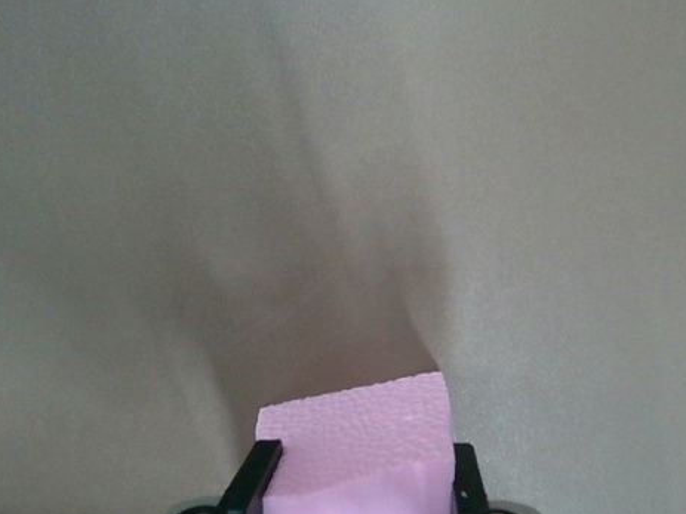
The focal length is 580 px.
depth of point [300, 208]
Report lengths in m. 0.179 m
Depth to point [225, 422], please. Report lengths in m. 0.188 m
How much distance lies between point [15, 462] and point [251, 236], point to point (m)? 0.105 m
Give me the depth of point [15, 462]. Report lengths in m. 0.190 m
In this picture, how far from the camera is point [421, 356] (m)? 0.185 m
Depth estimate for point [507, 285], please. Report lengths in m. 0.182 m
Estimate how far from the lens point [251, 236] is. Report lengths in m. 0.180 m
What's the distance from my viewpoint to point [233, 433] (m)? 0.189 m
